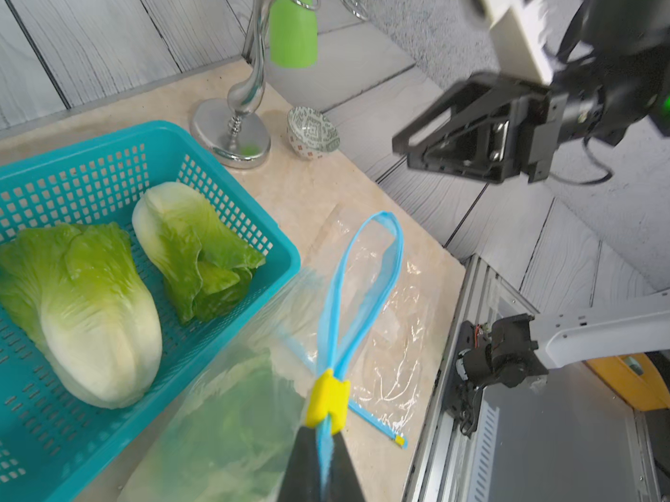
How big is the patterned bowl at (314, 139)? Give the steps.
Actual span ≈ 11.4 cm
Edges: (298, 107), (323, 156)
Span in the image = √((323 − 298)² + (156 − 107)²) = 55 px
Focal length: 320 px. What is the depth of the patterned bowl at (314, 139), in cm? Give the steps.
Depth = focal length × actual span / span in the image = 320 × 11.4 / 55 = 66.3 cm
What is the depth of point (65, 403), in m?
0.314
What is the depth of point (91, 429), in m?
0.307
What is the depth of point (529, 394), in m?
0.636
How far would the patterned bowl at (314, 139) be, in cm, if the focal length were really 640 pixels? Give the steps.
Depth = focal length × actual span / span in the image = 640 × 11.4 / 55 = 132.7 cm
